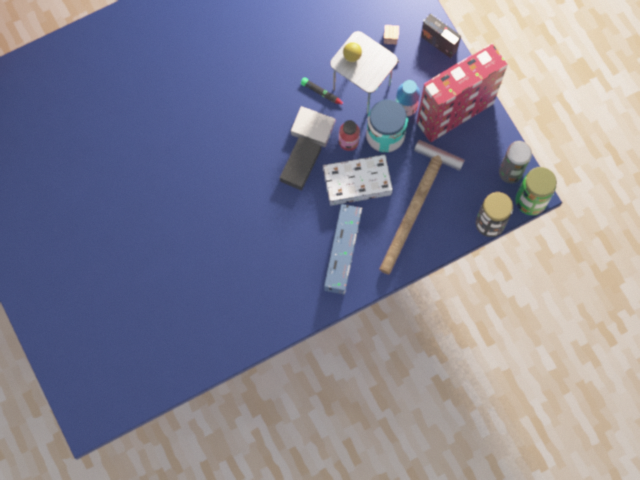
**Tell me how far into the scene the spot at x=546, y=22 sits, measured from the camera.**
3.54 meters, roughly.

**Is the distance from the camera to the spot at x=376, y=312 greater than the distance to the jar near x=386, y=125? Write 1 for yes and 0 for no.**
1

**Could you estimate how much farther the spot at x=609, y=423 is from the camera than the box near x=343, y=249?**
It's 0.61 meters deeper.

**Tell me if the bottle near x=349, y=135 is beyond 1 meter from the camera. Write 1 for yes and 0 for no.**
1

